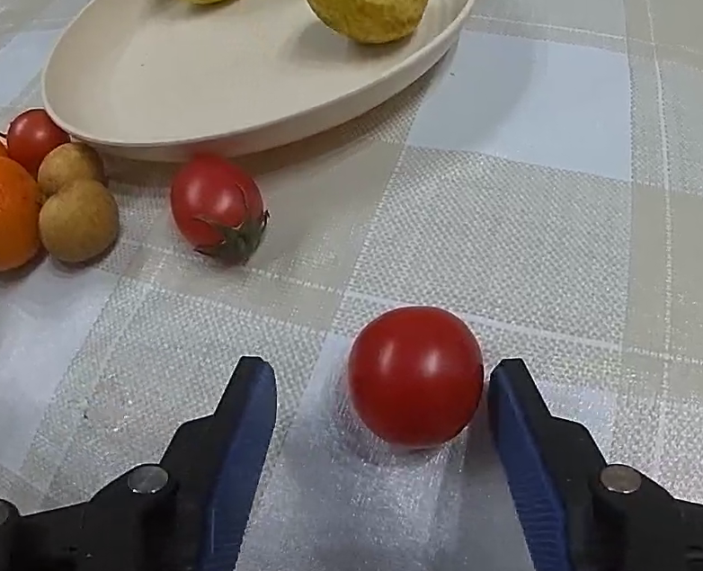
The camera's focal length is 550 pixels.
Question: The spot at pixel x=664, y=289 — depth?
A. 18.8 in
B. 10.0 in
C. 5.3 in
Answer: C

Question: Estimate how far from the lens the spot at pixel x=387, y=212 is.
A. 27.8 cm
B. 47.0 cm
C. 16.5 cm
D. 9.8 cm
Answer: C

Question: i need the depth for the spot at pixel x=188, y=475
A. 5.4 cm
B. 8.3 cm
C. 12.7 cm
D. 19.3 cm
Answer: B

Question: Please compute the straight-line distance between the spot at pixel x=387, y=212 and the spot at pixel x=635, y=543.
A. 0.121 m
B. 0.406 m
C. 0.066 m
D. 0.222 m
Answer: A

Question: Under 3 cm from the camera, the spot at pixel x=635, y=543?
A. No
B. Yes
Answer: A

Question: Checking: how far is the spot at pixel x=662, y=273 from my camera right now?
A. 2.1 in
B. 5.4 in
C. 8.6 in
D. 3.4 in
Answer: B

